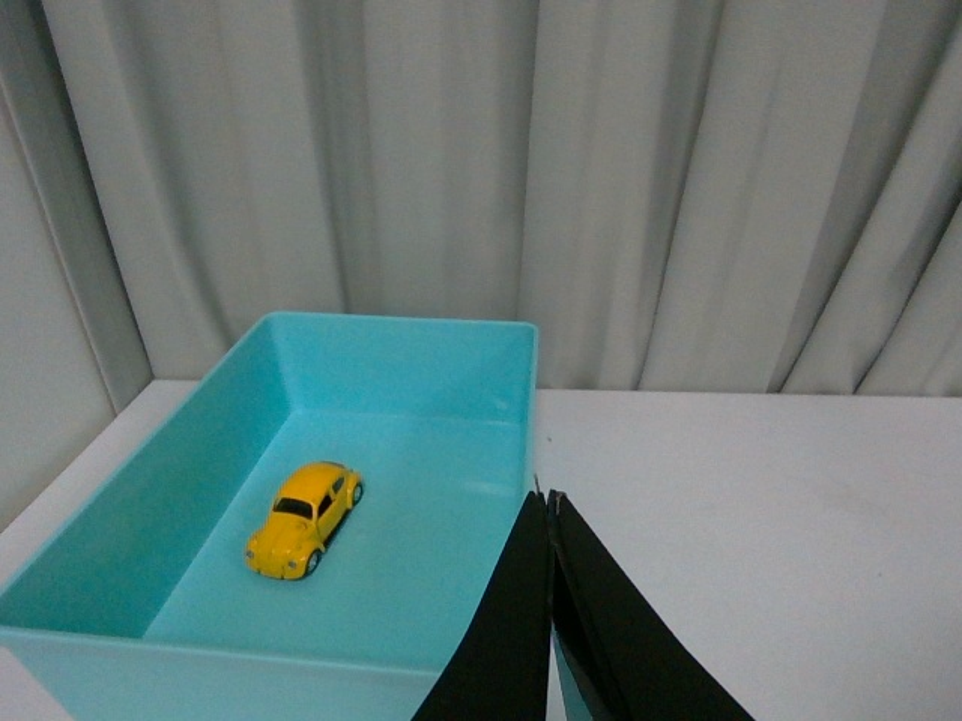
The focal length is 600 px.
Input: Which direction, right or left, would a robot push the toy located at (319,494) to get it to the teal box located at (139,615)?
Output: Left.
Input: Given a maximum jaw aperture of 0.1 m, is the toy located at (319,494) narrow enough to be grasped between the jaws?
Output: Yes.
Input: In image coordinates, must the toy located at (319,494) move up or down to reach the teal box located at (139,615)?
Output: Down.
